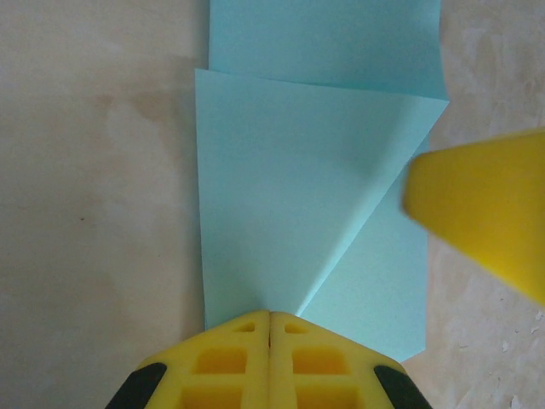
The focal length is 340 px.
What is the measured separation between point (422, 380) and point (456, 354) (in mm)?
27

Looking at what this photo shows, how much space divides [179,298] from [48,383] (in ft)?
0.100

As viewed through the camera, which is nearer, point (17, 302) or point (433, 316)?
point (17, 302)

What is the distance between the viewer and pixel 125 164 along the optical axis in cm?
7.4

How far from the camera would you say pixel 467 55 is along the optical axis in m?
0.149

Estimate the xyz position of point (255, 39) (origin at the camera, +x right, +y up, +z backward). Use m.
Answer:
(-0.003, 0.045, -0.089)

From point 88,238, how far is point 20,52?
1.49 inches

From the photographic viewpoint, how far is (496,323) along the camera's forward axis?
0.177 metres

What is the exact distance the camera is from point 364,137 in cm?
11.3

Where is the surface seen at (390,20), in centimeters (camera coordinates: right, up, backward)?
(4.4, 6.7, -11.8)

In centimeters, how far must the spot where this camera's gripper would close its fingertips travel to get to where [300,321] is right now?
1.4

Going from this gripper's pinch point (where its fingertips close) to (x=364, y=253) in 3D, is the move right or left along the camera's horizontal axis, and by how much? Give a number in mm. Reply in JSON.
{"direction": "right", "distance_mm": 33}

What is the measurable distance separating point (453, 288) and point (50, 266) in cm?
15.6

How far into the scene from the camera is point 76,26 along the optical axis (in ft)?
0.222

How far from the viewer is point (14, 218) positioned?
0.064 m

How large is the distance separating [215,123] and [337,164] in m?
0.043

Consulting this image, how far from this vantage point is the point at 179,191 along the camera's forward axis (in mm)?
81

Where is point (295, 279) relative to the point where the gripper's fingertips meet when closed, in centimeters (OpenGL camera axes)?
(0.8, 1.3, -0.6)

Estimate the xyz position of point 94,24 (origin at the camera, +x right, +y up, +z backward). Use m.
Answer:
(-0.036, 0.038, -0.069)

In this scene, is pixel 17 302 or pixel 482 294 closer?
pixel 17 302

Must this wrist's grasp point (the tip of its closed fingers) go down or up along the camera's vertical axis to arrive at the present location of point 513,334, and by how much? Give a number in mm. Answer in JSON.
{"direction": "down", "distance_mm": 38}

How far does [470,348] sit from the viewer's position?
16.3 centimetres

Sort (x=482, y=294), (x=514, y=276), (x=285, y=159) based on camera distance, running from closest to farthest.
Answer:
(x=514, y=276) < (x=285, y=159) < (x=482, y=294)

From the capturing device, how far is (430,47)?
13.1 cm

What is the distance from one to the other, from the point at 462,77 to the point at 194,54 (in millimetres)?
126

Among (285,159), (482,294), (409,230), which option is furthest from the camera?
(482,294)
